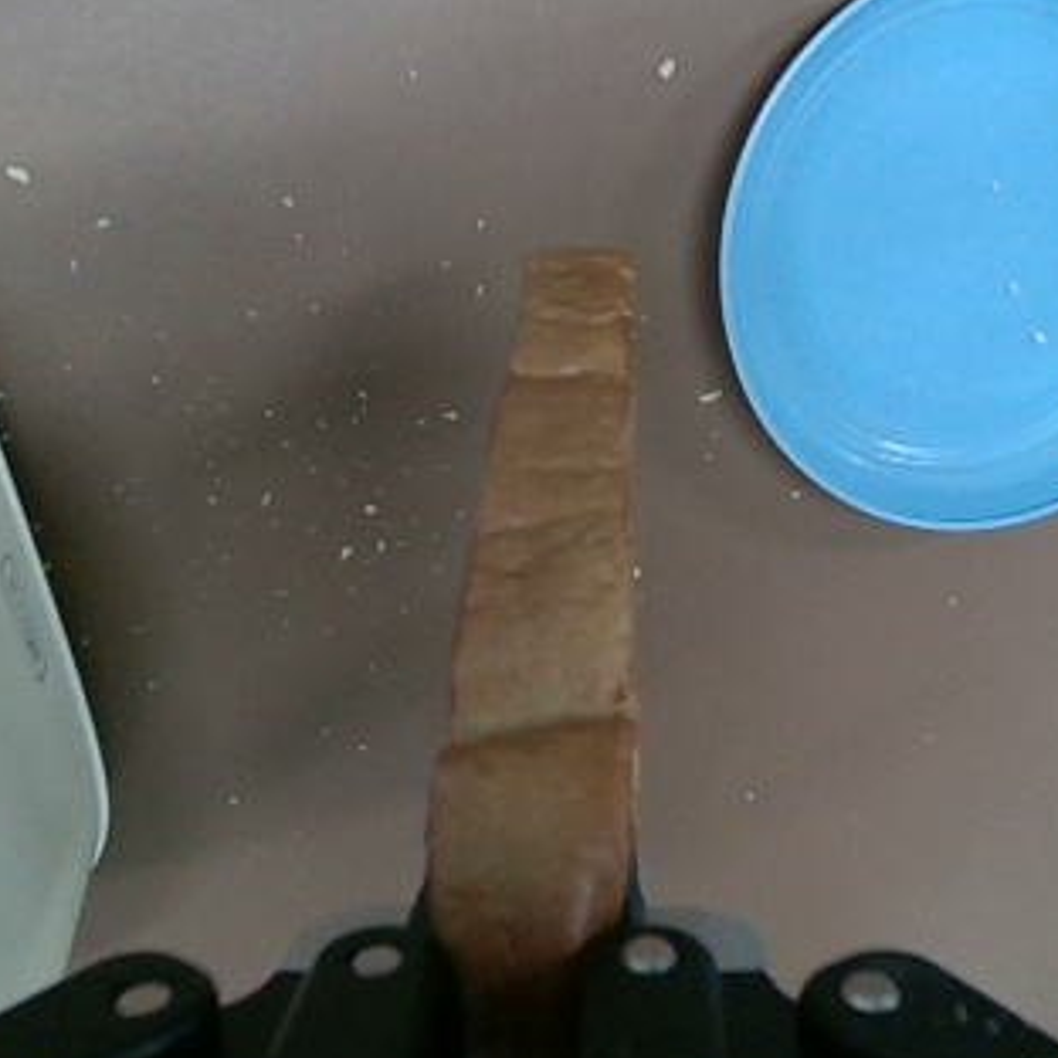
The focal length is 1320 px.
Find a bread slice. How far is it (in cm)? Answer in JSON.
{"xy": [534, 781], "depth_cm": 12.4}
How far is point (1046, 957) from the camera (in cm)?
54.7
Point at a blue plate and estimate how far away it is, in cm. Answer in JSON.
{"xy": [995, 242], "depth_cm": 44.8}
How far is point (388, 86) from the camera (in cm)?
40.1
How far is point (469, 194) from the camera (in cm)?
41.5
